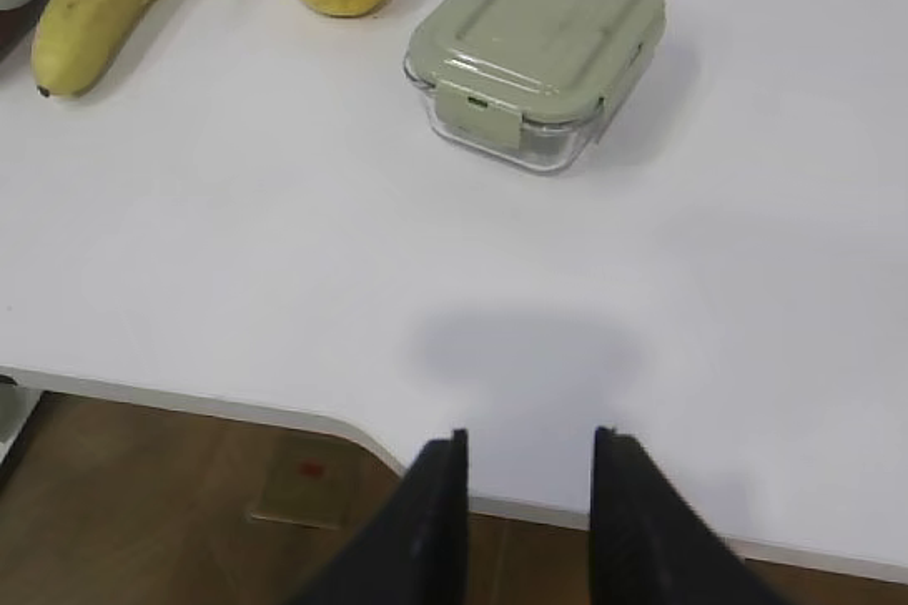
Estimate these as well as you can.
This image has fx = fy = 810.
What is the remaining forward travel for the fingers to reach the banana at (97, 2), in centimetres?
38.2 centimetres or so.

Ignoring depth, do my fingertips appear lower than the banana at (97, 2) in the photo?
Yes.

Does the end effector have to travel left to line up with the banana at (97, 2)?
yes

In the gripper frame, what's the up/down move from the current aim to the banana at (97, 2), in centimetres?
Just 4.6 centimetres up.

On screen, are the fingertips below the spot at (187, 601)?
No.

